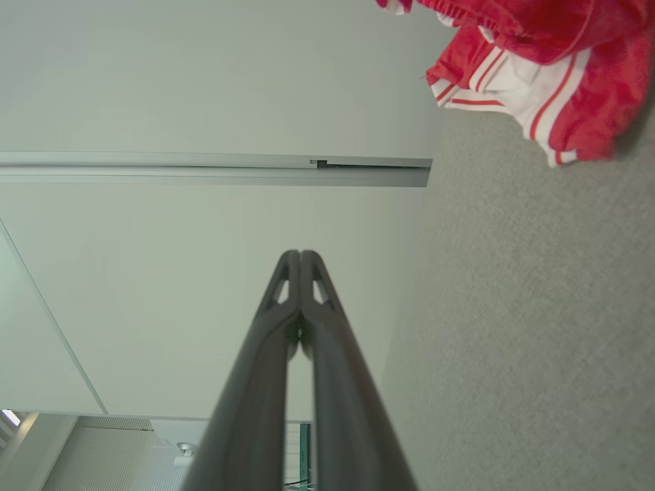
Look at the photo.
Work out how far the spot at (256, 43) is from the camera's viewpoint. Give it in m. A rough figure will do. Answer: 0.57
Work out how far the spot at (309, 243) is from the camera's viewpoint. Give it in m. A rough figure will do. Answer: 0.81
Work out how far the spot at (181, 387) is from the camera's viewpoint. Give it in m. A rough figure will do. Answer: 1.16
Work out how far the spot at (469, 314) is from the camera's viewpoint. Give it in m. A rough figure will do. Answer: 0.28
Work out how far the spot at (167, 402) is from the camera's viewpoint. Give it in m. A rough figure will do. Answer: 1.21
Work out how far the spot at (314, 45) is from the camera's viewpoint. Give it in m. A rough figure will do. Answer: 0.58
